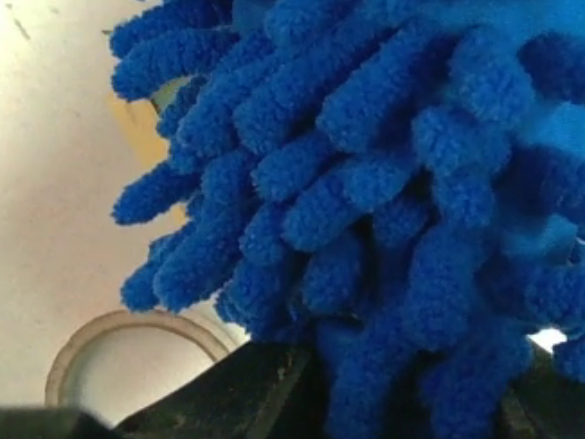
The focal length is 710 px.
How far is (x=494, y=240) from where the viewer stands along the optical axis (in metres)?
0.09

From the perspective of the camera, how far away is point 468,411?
8.6 centimetres

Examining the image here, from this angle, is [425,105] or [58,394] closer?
[425,105]

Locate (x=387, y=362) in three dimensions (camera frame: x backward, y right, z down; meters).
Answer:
(-0.092, 0.013, 0.019)

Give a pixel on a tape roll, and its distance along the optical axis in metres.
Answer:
(141, 349), 0.321 metres

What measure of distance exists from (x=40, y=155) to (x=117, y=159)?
0.04 metres

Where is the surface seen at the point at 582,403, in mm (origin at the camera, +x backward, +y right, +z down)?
(-80, 34, 22)

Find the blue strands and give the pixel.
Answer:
[418, 78]

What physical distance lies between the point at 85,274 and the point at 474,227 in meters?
0.26

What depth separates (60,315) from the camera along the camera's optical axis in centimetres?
33.2

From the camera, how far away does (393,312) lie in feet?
0.30

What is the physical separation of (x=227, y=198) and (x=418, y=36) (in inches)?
1.37

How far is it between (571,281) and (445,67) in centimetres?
3.1

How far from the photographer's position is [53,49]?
315 millimetres

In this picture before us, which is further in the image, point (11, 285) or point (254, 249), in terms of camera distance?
point (11, 285)

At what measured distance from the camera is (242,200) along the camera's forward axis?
4.01 inches

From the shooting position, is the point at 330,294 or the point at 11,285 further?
the point at 11,285

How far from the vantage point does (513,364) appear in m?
0.09

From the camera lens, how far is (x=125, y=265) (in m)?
0.32
